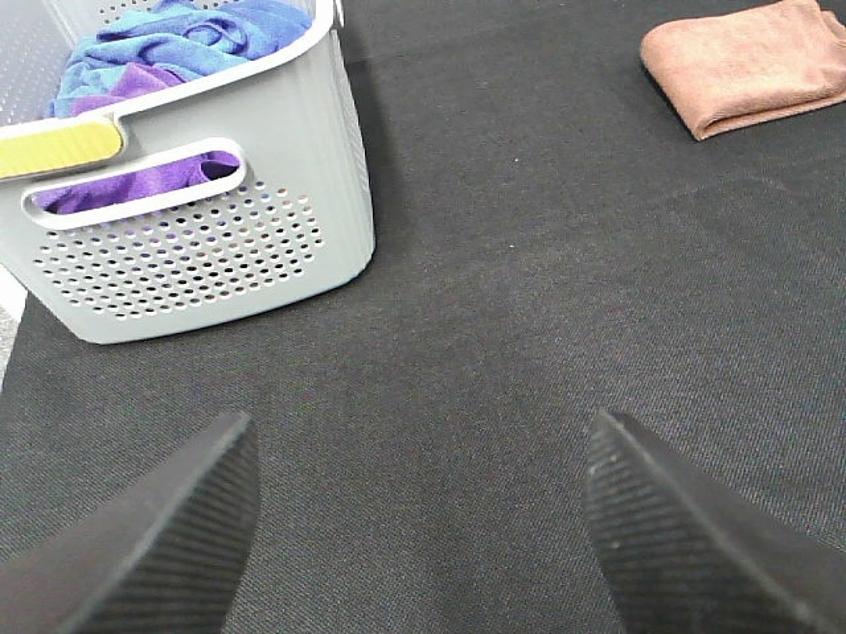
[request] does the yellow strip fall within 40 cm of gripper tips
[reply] Yes.
